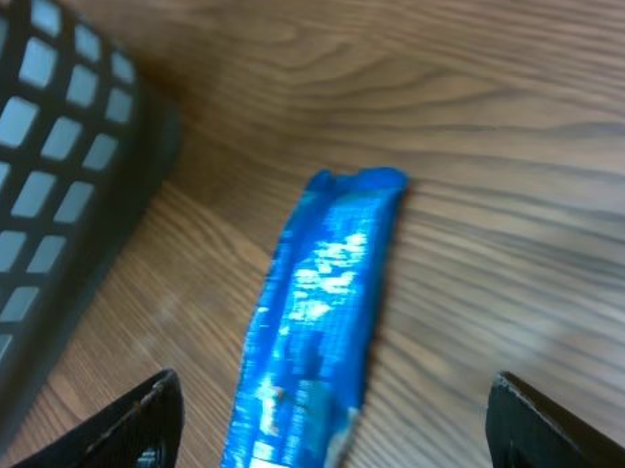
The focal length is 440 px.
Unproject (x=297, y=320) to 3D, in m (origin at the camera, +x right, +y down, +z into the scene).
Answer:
(-0.006, 0.037, 0.190)

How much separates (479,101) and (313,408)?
15.5 centimetres

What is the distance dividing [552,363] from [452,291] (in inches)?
1.83

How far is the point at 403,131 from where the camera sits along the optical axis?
0.216m

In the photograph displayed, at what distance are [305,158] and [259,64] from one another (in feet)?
0.256

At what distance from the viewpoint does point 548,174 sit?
178 millimetres

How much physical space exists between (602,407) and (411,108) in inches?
5.91

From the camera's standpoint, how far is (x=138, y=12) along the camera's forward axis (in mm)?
359

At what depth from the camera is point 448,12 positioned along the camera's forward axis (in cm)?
21.6

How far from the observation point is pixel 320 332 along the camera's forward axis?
0.186 metres

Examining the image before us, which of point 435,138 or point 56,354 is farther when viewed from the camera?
point 56,354

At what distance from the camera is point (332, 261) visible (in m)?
0.189

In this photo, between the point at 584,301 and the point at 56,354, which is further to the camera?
the point at 56,354

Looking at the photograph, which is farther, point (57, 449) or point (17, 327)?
point (17, 327)

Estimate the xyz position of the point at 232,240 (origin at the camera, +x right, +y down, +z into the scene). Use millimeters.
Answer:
(-46, 4, 260)

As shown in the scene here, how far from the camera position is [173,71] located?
0.320 metres

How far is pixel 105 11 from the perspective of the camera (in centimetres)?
38.6

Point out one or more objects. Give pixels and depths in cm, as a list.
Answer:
- bar [316,332]: 18.6 cm
